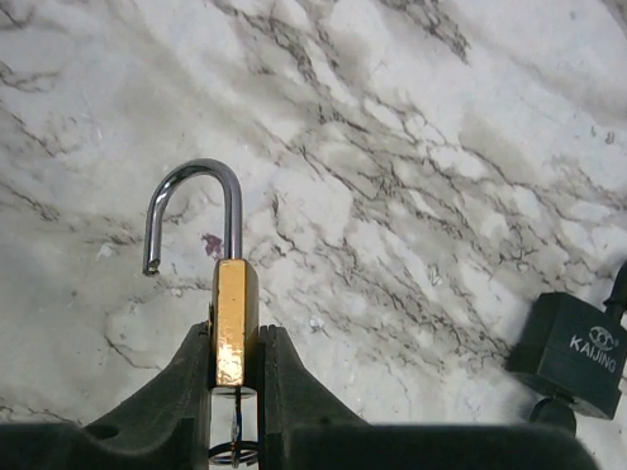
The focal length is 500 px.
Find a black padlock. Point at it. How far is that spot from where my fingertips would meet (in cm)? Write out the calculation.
Where the fingertips would meet: at (246, 340), depth ≈ 14.9 cm
Black padlock: at (570, 354), depth ≈ 24.4 cm
Ahead = object depth − fingertip depth = 24.4 − 14.9 = 9.5 cm
Right of the fingertips ≈ 15.7 cm
Down from the fingertips ≈ 2.0 cm
Total distance = √(ahead² + right² + down²) = √(9.5² + 15.7² + 2.0²) = 18.5 cm
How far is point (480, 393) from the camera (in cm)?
26.0
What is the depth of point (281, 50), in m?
0.24
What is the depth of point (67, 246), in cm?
20.8
